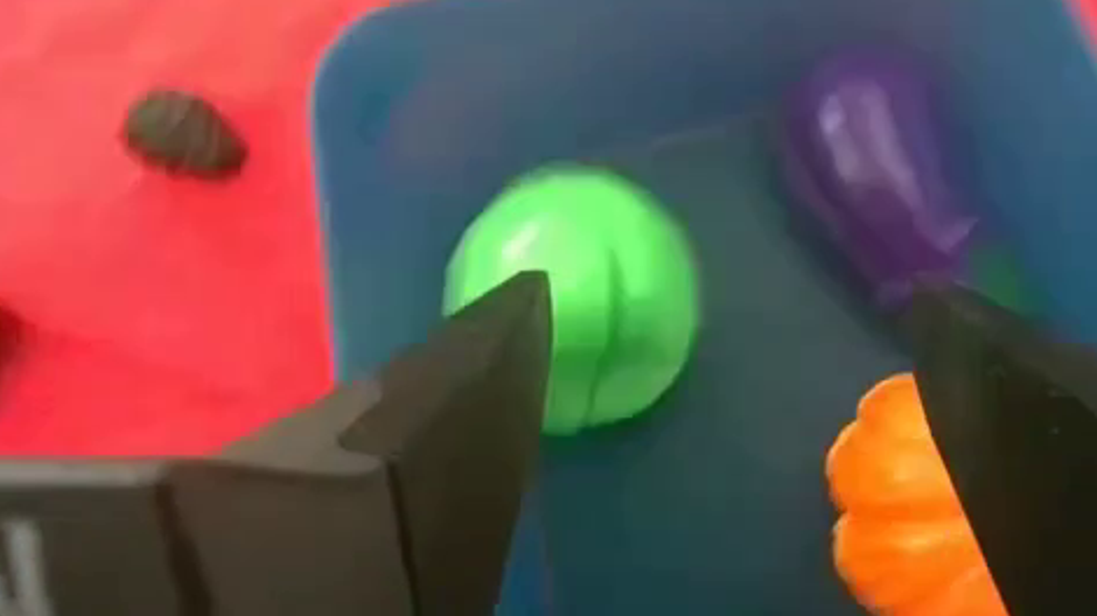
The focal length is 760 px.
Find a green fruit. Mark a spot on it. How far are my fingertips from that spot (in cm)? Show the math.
Where the fingertips would meet: pixel (721, 328), depth: about 10.9 cm
Green fruit: pixel (570, 225), depth: about 13.7 cm
Forward = object depth - fingertip depth = 13.7 - 10.9 = 2.8 cm
Right of the fingertips: about -2.4 cm
Down from the fingertips: about -1.4 cm
Total distance = sqrt(forward^2 + right^2 + down^2) = sqrt(2.8^2 + (-2.4)^2 + (-1.4)^2) = 3.9 cm
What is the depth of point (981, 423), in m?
0.09
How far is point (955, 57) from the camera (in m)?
0.16
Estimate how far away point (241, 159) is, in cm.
20.5
